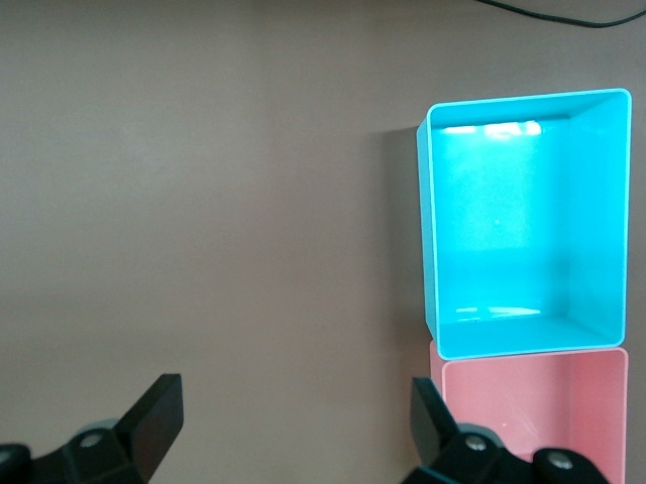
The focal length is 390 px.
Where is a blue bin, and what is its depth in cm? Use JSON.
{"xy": [523, 175], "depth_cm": 56.4}
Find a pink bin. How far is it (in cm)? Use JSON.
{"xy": [561, 398], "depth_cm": 61.0}
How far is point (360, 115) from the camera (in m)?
0.554
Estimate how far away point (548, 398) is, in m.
0.610
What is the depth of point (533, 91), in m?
0.548
